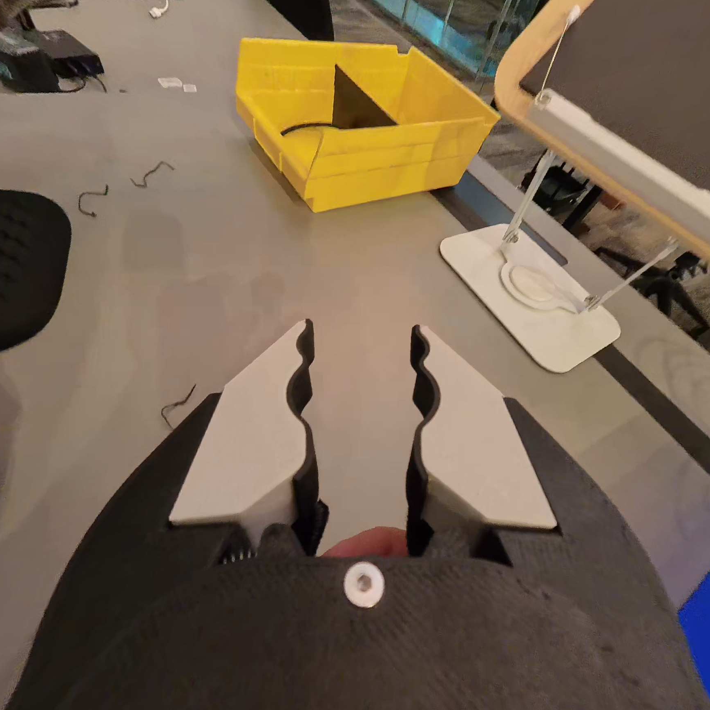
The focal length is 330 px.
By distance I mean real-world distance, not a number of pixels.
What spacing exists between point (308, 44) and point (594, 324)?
0.53 m

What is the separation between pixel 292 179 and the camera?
15.98 inches

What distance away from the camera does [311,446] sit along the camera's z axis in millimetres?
77

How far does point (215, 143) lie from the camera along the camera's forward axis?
468mm

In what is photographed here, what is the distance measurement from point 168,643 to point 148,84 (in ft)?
2.80

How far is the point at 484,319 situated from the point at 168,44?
0.89m

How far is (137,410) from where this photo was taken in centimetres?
25.9

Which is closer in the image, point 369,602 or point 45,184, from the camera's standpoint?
point 369,602

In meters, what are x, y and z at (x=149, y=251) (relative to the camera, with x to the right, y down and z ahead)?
(-0.209, -0.104, 0.345)

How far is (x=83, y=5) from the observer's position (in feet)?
2.40

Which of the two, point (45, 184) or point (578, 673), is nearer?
point (578, 673)

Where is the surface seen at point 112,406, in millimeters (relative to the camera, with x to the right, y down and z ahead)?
(-185, 41, 257)

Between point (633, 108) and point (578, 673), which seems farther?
point (633, 108)

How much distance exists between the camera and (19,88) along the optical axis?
0.52 m

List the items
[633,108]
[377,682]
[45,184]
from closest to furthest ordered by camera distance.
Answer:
[377,682], [633,108], [45,184]

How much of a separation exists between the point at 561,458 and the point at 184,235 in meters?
0.40

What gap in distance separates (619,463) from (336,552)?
0.29 m

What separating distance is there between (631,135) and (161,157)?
1.662 ft

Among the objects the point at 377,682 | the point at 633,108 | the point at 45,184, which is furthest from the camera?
the point at 45,184

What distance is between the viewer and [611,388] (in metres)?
0.37

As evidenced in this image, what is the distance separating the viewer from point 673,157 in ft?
0.86

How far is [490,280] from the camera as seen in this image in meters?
0.42

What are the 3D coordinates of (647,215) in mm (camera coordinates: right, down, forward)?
(252, -119, 277)
